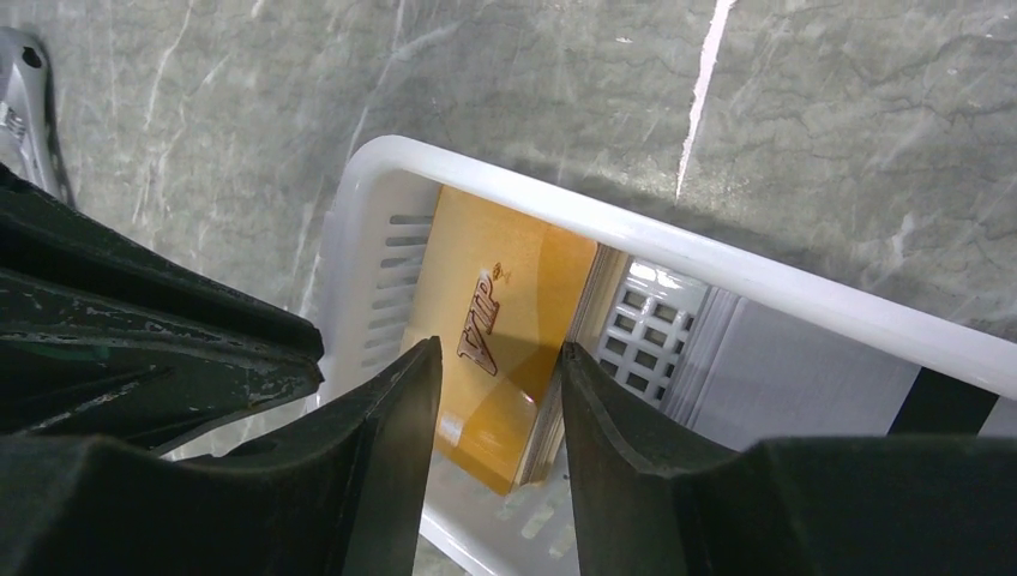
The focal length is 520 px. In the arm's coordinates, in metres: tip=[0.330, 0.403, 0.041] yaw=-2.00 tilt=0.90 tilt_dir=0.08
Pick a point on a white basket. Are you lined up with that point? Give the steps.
White basket: at (503, 534)
Going straight down, the gripper lands at: (505, 348)
Offset right in the image ≈ 0.004 m
Offset up in the image ≈ -0.052 m
Image right, in the arm's axes = (cos(yaw), sin(yaw)) = (cos(-2.00), sin(-2.00)) = (-0.416, -0.909)
Image up, in the arm's axes = (-sin(yaw), cos(yaw)) = (0.909, -0.416)
Move = offset right × image right + offset up × image up = 0.004 × (-0.416, -0.909) + (-0.052) × (0.909, -0.416) = (-0.049, 0.018) m
Goal = tip + move = (0.330, 0.403) + (-0.049, 0.018) = (0.281, 0.421) m
Distance to move = √((-0.049)² + 0.018²) = 0.052 m
Lined up (within 0.02 m)? 0.052 ≥ 0.02, so no
